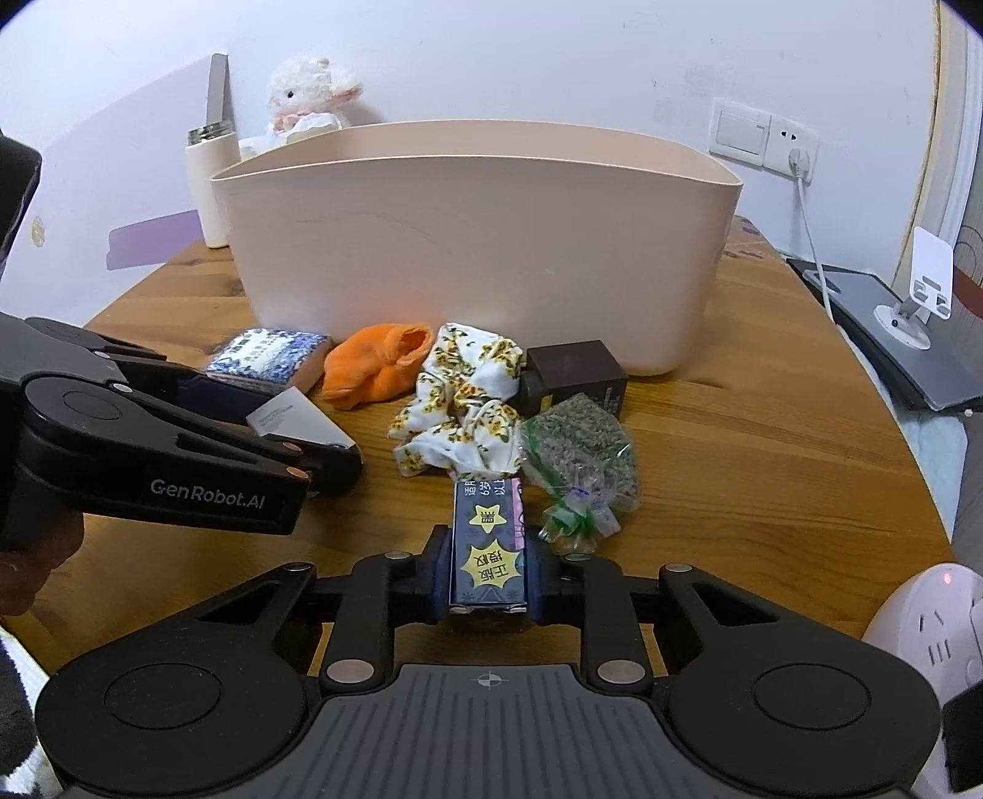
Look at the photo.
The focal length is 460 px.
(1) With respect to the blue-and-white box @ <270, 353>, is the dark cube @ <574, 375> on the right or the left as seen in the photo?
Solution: right
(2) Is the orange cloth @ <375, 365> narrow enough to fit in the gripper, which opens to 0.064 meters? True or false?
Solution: true
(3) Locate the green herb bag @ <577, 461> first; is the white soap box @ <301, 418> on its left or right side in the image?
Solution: left
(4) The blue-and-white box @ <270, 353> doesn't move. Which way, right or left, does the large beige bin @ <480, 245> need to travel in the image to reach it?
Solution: left
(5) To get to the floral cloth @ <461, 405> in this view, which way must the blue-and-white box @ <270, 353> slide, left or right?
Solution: right
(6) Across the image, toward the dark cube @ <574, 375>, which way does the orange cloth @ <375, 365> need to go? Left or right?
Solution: right
